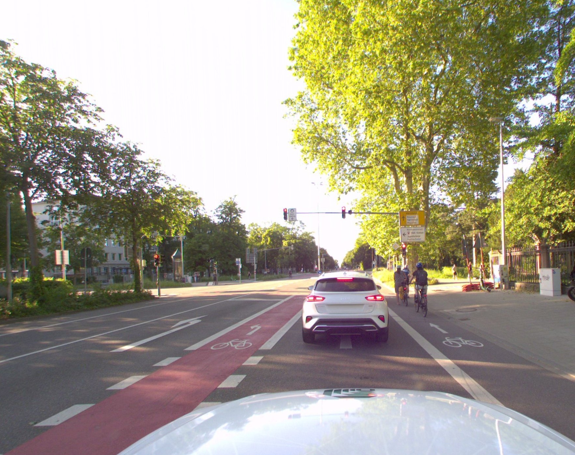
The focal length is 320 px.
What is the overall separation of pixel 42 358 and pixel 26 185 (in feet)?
37.1

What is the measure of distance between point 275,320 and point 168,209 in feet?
46.0

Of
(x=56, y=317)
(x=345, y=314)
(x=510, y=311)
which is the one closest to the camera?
(x=345, y=314)

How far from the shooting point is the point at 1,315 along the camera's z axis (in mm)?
14602

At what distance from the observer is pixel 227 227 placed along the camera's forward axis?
66314 mm

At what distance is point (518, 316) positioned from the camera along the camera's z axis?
756cm

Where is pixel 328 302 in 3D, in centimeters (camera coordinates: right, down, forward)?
(82, 143, 601)

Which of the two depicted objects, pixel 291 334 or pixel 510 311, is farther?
pixel 510 311

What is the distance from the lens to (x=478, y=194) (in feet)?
70.1

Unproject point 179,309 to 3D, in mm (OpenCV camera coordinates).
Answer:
(-4330, 3406, 13895)

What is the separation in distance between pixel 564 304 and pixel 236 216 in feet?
214

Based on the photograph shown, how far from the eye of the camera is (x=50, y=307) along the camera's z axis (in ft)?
52.2

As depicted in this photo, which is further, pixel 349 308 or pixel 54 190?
pixel 54 190

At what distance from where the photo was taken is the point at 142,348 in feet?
22.5

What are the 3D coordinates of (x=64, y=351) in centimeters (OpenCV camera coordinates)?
(-432, 245, 696)

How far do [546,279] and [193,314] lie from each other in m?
13.3

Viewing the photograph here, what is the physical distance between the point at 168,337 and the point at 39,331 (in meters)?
5.10

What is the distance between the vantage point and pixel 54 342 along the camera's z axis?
26.4 ft

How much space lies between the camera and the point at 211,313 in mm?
12017

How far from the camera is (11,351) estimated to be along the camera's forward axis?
24.3 feet

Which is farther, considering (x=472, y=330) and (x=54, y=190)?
(x=54, y=190)

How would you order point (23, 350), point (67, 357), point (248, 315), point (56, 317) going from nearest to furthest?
point (67, 357)
point (23, 350)
point (248, 315)
point (56, 317)

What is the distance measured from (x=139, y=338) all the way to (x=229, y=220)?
2342 inches
